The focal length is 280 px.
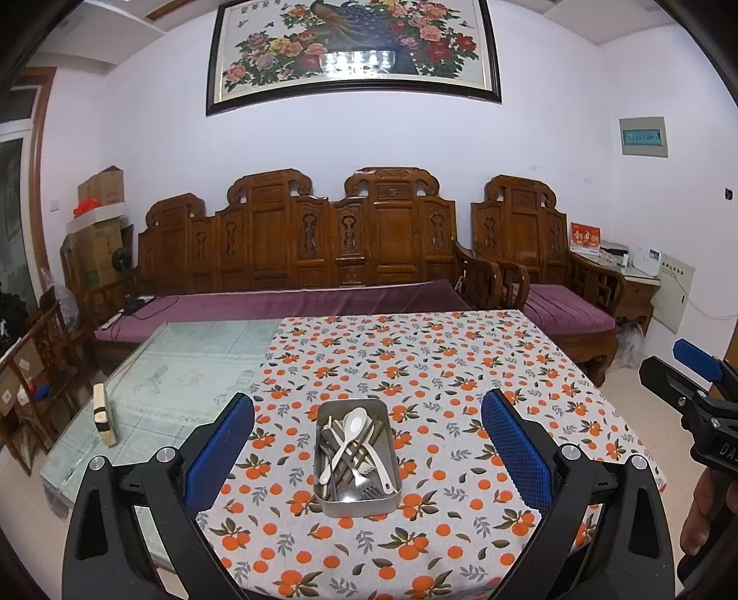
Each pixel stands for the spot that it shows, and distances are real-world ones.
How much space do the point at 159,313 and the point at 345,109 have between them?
1.553 metres

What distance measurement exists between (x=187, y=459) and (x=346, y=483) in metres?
0.391

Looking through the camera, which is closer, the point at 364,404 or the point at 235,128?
the point at 364,404

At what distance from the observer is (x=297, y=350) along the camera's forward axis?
75.8 centimetres

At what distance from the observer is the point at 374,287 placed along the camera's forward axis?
1502 millimetres

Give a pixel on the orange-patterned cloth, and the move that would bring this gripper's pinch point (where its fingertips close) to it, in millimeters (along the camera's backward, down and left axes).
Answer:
(443, 369), offset (-531, 100, -182)

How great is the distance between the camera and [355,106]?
1.290 m

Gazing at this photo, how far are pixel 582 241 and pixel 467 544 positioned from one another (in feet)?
6.377

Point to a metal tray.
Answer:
(356, 501)

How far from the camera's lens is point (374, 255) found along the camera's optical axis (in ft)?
5.020

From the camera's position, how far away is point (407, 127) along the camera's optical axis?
134.3 centimetres

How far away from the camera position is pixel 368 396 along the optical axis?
585mm

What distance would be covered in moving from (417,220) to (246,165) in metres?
1.061

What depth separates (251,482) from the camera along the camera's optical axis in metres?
0.380

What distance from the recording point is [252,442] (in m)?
0.460

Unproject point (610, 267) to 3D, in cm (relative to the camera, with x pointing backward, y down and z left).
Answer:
(-118.0, -27.2, -139.7)

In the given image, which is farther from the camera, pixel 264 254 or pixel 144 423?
pixel 264 254

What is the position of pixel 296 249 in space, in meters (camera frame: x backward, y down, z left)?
(-1.523, -0.358, 0.399)
